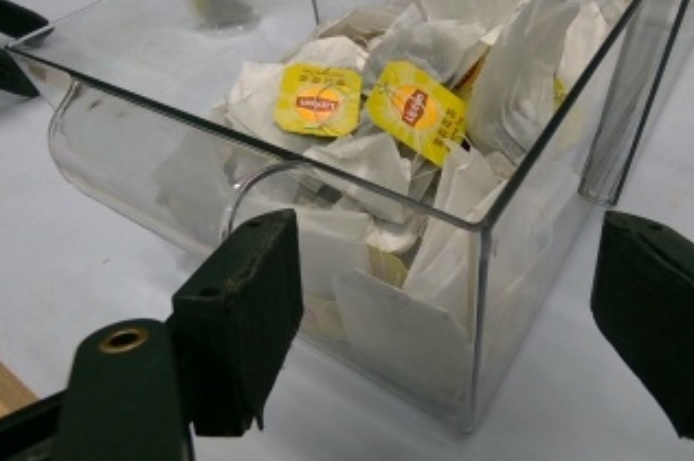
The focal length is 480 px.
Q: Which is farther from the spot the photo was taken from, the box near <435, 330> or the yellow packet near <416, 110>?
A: The yellow packet is the farther one.
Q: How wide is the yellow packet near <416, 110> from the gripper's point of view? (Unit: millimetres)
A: About 32 mm, judging by the image.
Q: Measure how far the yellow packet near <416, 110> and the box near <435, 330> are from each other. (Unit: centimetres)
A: Estimated: 7.3 cm.
